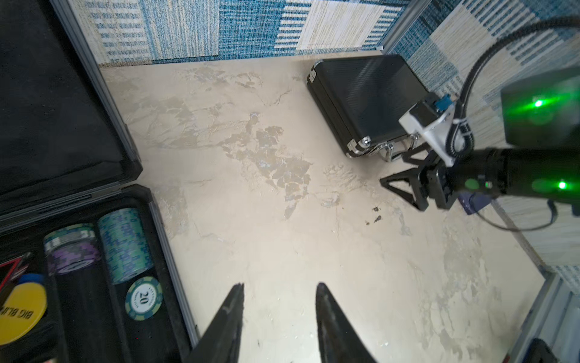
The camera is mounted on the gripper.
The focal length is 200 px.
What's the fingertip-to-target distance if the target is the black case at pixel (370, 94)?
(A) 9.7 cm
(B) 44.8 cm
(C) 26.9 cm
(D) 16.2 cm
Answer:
B
